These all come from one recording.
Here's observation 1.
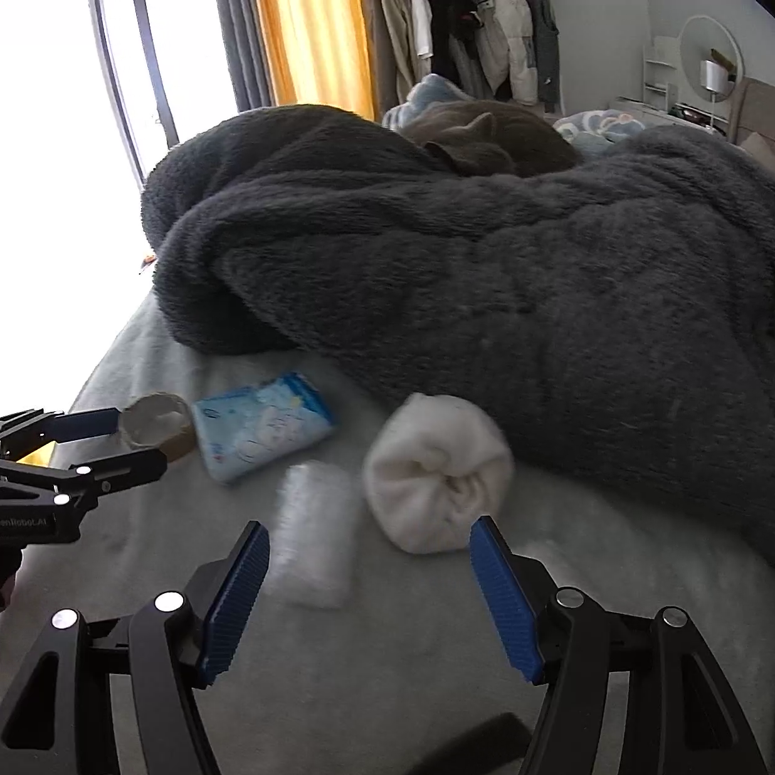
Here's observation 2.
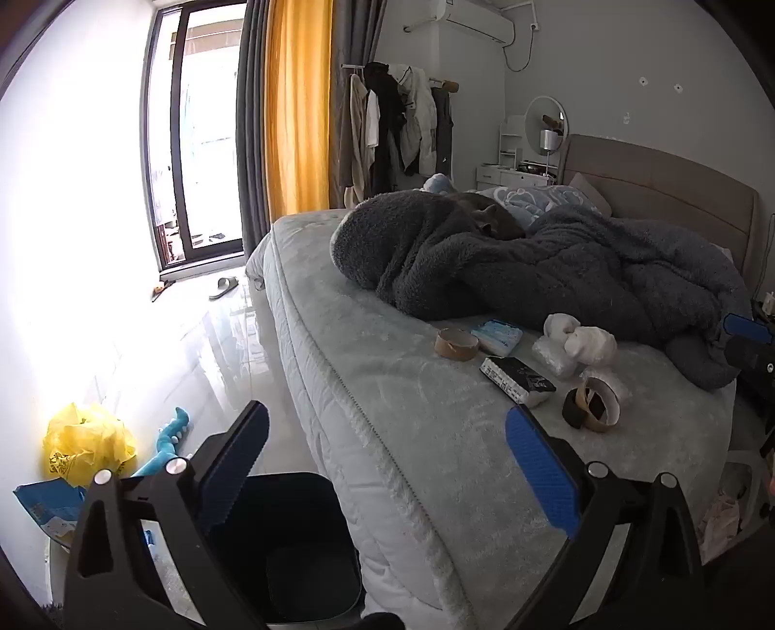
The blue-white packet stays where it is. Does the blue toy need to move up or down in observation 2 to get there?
up
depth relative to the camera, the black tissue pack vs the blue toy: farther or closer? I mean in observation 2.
closer
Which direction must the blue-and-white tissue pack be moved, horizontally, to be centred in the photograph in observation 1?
right
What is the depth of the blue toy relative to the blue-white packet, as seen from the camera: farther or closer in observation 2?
farther
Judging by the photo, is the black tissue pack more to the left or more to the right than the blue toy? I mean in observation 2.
right
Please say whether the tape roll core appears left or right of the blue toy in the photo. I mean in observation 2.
right
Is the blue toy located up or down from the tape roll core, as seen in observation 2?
down
